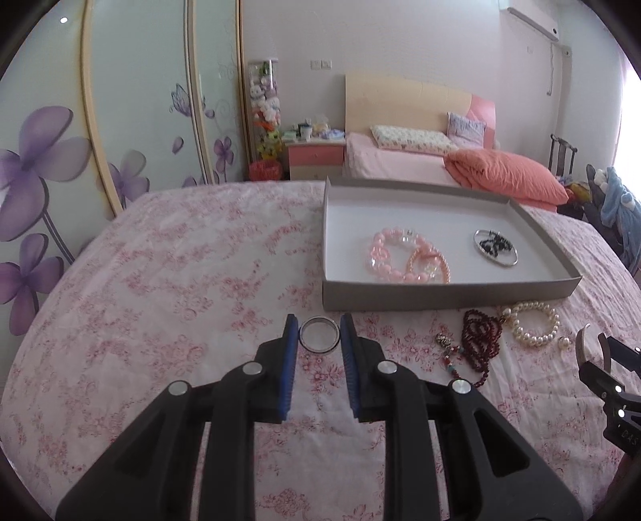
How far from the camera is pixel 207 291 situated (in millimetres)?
218

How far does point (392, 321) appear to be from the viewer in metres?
0.192

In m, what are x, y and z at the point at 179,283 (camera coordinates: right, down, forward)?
(-0.145, 0.023, 0.224)

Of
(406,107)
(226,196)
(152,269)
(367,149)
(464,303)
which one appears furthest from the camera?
(406,107)

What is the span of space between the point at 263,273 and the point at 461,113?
240.0 cm

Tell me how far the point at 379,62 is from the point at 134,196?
2.050 m

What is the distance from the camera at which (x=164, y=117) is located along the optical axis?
86.7 cm

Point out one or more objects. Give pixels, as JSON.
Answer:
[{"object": "silver ring", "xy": [320, 339]}]

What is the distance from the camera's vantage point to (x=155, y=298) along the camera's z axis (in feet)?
0.682

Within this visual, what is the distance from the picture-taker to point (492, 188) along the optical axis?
0.947 m

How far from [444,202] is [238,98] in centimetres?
203.5

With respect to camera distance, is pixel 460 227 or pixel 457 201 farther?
pixel 457 201

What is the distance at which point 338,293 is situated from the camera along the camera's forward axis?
0.185 m

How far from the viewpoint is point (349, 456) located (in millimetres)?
113

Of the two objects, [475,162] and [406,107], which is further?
[406,107]

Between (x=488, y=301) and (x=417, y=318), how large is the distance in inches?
2.99

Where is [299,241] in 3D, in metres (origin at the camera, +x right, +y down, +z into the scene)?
(-0.022, -0.023, 0.276)

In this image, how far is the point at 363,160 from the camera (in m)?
1.392
